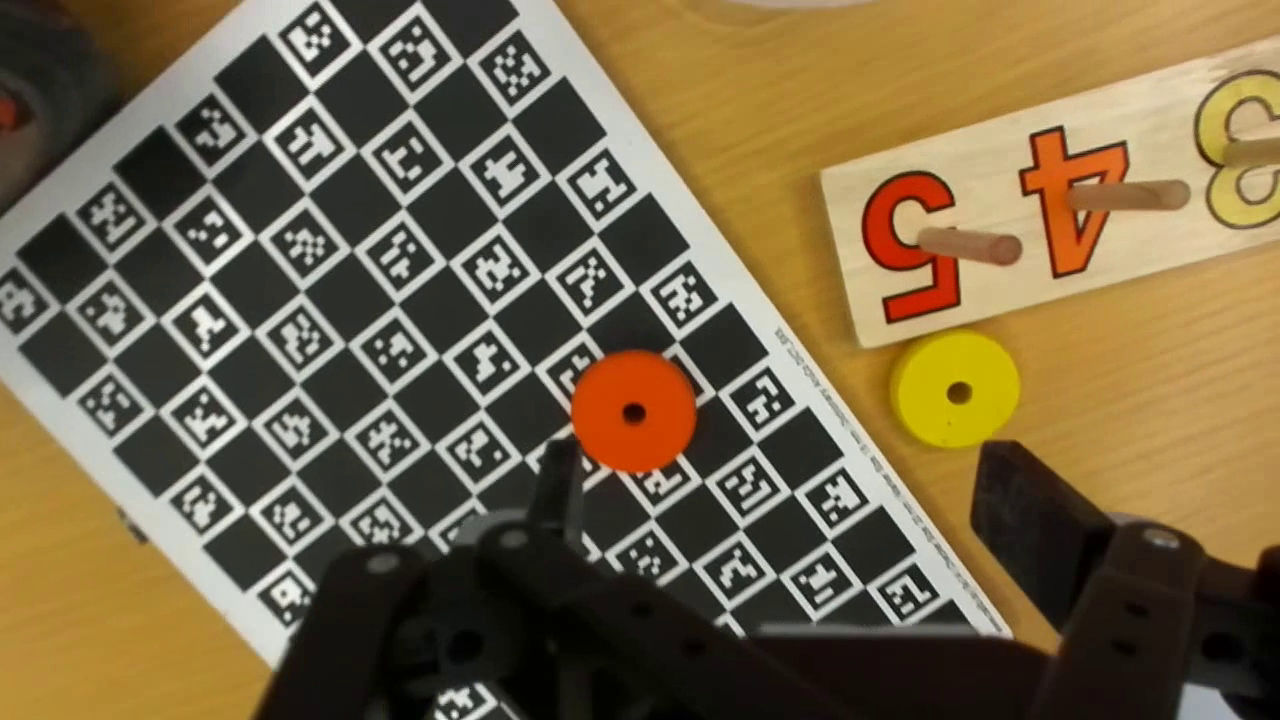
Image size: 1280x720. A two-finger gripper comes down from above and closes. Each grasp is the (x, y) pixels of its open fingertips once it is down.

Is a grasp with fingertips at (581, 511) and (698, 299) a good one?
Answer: Yes

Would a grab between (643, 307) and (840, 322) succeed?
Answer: No

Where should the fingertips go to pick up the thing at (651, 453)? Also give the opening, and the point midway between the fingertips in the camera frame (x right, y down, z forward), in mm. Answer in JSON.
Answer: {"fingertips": [[538, 397], [731, 414]], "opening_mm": 59, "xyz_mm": [-2, 12, 223]}

